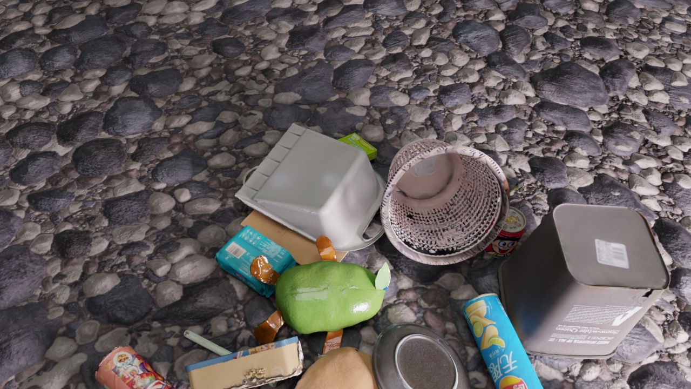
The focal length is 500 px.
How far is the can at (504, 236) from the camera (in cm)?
95.8
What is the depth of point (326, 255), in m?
0.82
